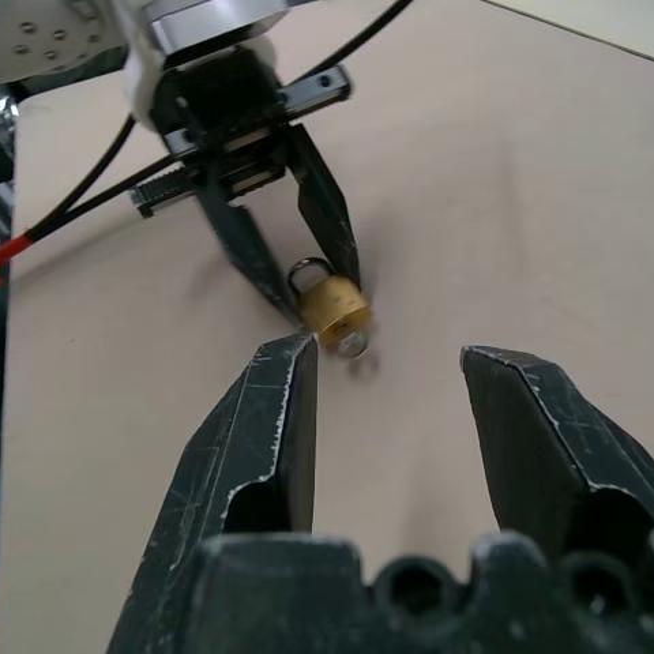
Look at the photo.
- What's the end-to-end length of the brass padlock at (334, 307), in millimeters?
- 44 millimetres
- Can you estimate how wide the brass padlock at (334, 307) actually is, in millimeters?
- 23 millimetres
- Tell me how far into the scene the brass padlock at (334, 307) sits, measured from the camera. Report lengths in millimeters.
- 193 millimetres
